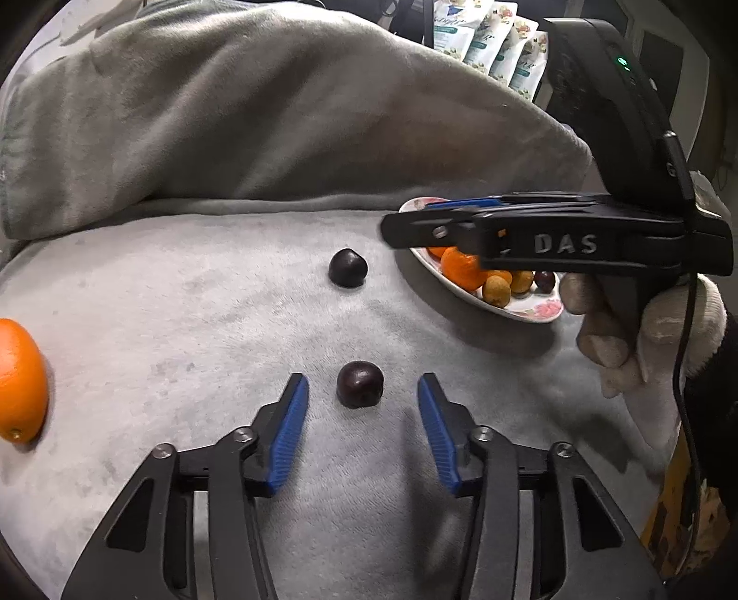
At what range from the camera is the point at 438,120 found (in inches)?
9.50

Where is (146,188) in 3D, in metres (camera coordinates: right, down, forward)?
(-0.197, -0.107, 0.184)

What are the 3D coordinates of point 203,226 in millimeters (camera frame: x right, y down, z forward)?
(-139, -70, 212)

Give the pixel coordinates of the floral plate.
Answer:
(531, 312)

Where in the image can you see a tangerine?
(461, 268)

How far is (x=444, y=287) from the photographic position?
230 mm

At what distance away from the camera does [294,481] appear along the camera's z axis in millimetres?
108

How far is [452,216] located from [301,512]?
0.145 meters

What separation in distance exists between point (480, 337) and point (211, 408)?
0.600ft

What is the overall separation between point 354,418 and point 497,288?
15.2 cm

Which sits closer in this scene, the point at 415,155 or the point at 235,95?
the point at 235,95

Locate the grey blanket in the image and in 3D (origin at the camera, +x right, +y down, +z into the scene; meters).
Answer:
[185,323], at (-0.109, 0.010, 0.148)

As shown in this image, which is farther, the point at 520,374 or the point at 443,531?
the point at 520,374

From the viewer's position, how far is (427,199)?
27.8 centimetres

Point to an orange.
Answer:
(21, 381)

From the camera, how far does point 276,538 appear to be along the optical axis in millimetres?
86

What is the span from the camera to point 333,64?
0.177 meters

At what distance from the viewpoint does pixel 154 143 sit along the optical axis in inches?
6.09

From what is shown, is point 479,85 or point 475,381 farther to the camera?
point 479,85

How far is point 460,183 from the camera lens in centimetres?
31.9

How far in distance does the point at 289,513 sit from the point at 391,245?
0.139 m
